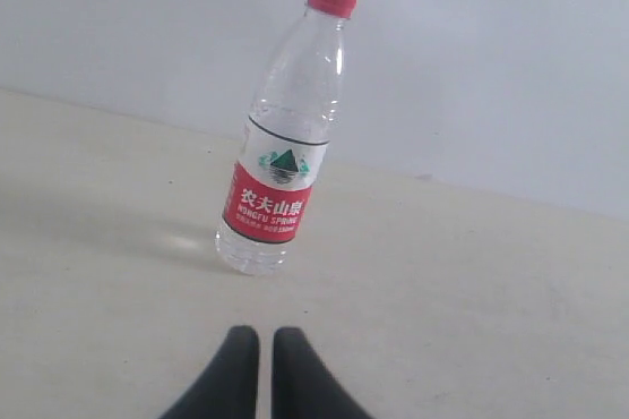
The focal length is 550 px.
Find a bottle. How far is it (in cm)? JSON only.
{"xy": [293, 110], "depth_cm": 39.4}
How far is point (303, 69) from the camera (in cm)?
38.4
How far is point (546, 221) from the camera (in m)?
0.755
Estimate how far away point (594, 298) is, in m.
0.608
